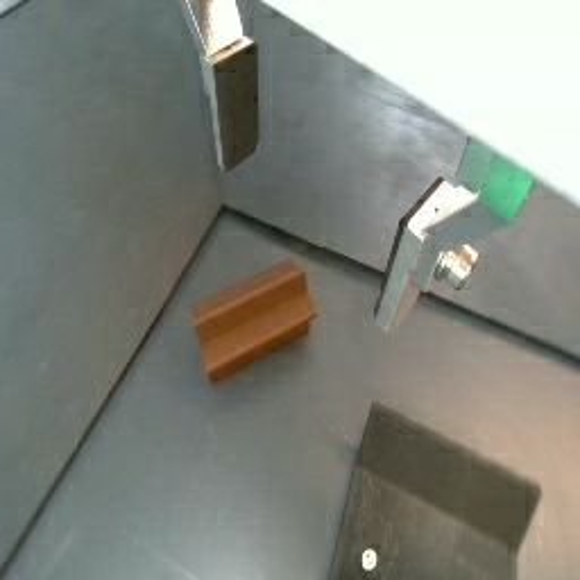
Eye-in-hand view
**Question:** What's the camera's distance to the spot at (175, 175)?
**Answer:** 36.3cm

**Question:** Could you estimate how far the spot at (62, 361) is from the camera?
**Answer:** 27.9cm

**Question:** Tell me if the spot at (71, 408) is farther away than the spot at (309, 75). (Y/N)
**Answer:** N

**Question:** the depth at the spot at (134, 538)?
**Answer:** 25.8cm

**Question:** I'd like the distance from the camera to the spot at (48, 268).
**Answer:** 27.8cm

